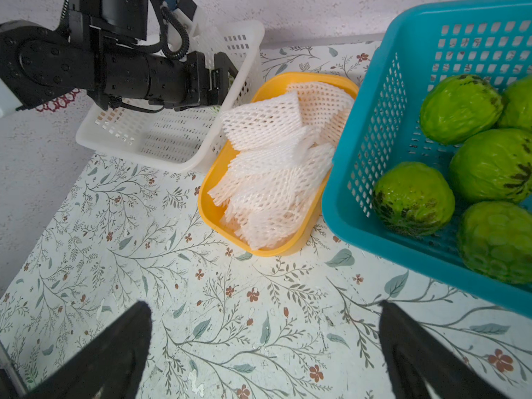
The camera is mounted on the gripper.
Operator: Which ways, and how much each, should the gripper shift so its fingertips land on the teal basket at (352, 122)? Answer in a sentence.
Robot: In the tool frame, the teal basket at (352, 122) is offset from the fingertips by 8.5 cm right, 3.2 cm up and 17.6 cm forward.
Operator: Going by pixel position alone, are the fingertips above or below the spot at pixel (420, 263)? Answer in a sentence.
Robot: The fingertips appear below the spot at pixel (420, 263) in the shot.
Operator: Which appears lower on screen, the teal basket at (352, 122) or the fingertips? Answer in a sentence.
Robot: In the image, the fingertips appear lower than the teal basket at (352, 122).
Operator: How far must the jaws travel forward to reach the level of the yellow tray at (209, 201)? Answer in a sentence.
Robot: The remaining forward travel before the fingers are even with the yellow tray at (209, 201) is 22.5 cm.
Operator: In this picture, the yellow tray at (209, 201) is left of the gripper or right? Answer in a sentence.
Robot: With the gripper as reference, the yellow tray at (209, 201) sits to the left.
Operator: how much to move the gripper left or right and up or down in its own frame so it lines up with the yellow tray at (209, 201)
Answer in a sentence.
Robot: In the end effector's frame, pointing the fingers straight at the yellow tray at (209, 201) calls for a shift of 8.2 cm left and 8.5 cm down.
